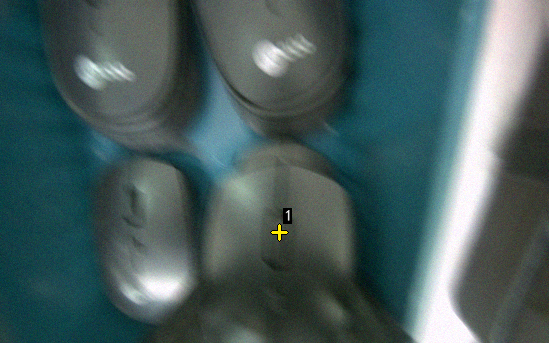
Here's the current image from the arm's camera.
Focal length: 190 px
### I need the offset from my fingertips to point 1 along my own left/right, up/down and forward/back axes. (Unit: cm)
right: 0.2, up: 3.8, back: 1.1

